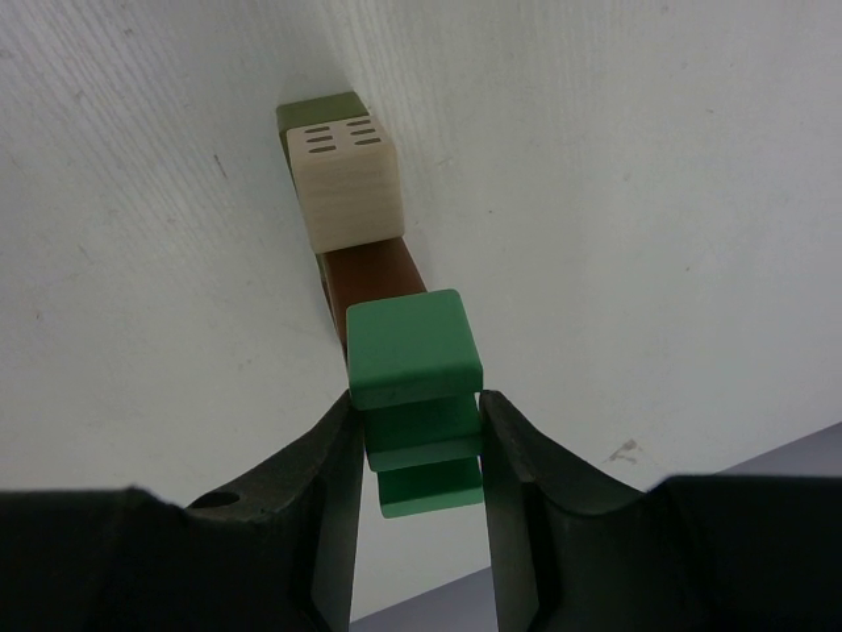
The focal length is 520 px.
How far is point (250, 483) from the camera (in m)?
0.08
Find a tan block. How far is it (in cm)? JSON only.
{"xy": [344, 161], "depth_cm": 13.8}
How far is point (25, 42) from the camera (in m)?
0.15
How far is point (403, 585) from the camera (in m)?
0.40
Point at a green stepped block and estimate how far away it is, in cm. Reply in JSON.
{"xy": [434, 431], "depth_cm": 13.1}
